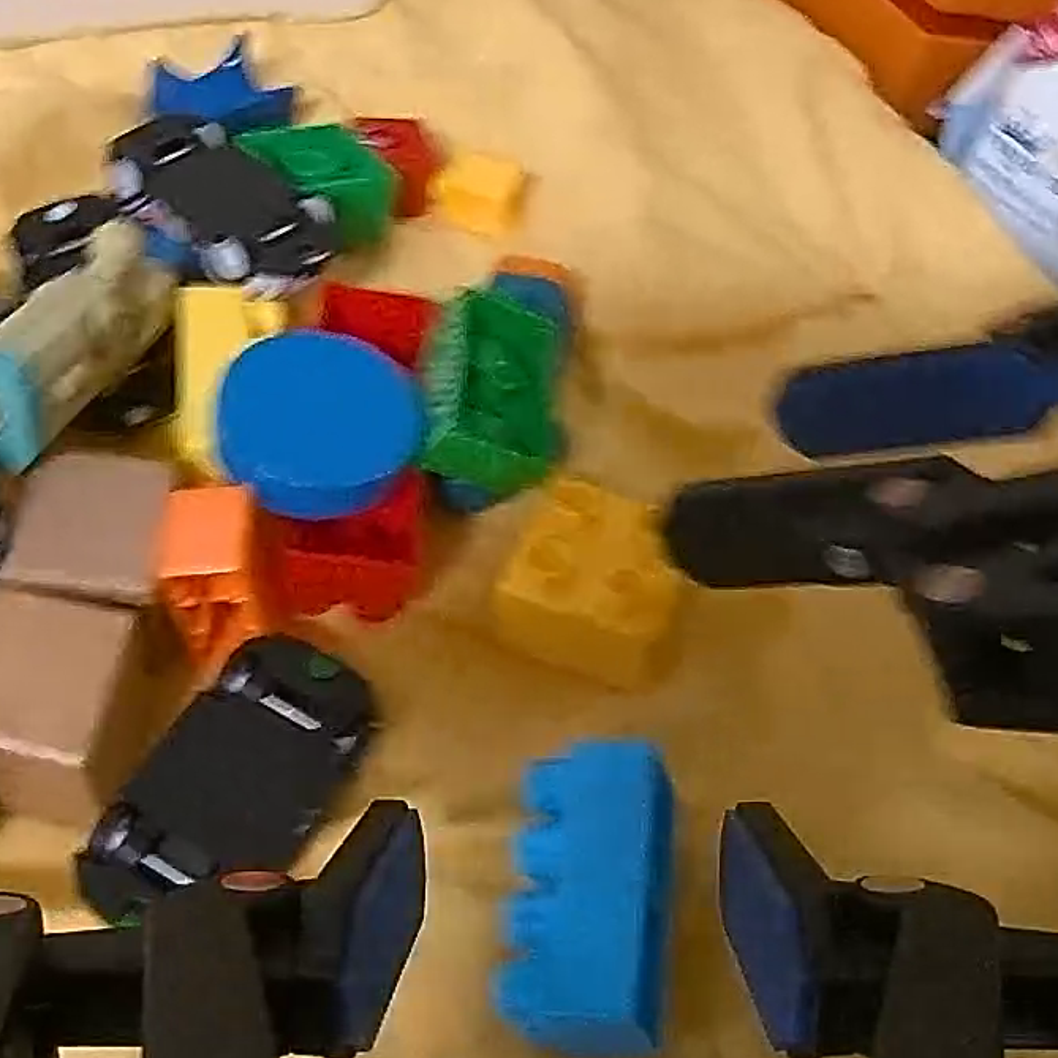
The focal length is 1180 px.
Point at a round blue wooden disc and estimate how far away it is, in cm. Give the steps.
Pixel: (320, 421)
Edges: (215, 425), (423, 425)
Size in pixels = 423 - 215 = 208 px
Actual size ~ 3.9 cm
Depth = focal length * actual size / size in pixels = 1180 * 3.9 / 208 = 22.1 cm
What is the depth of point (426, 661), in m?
0.23
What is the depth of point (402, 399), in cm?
22.2
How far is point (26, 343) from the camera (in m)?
0.19
